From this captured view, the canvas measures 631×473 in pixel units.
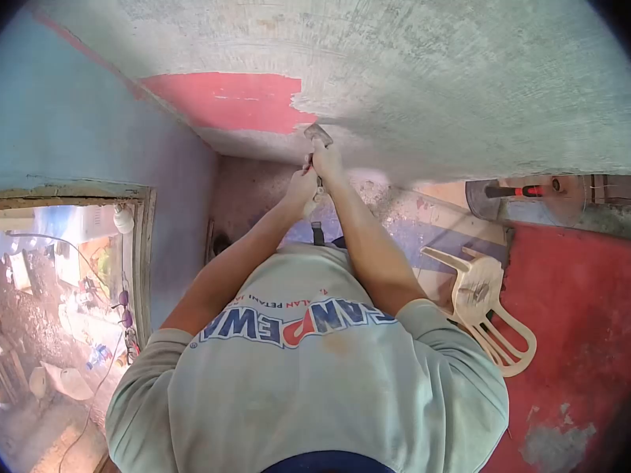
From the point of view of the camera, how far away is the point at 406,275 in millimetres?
358

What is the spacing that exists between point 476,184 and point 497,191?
0.169 meters

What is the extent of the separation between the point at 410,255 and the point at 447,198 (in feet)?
1.466

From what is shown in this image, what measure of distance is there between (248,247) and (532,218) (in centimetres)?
184.6

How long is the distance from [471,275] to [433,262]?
458mm

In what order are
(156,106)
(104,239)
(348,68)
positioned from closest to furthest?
(348,68) → (156,106) → (104,239)

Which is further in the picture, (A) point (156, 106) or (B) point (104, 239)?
(B) point (104, 239)

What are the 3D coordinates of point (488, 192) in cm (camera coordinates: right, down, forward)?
(118.2, -31.3, 132.1)

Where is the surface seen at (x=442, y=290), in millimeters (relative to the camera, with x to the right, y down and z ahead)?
(893, 369, 1507)

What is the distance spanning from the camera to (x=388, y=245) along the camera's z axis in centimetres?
39.6

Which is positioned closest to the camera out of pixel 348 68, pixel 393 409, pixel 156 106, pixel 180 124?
pixel 393 409

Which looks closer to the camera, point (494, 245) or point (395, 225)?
point (395, 225)

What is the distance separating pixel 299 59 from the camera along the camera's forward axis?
0.328 meters

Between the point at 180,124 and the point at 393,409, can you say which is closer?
the point at 393,409

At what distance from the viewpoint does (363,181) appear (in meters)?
1.381

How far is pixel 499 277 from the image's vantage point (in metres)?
1.113

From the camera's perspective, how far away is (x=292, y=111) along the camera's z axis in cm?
56.8

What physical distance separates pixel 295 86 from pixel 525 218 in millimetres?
1771

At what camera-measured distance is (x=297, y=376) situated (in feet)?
0.632

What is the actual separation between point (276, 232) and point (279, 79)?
0.308m

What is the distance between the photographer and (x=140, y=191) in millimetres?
575

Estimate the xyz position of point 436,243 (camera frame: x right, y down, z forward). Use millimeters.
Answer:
(816, 42, 1494)

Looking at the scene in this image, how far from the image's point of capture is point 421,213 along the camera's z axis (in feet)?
4.739
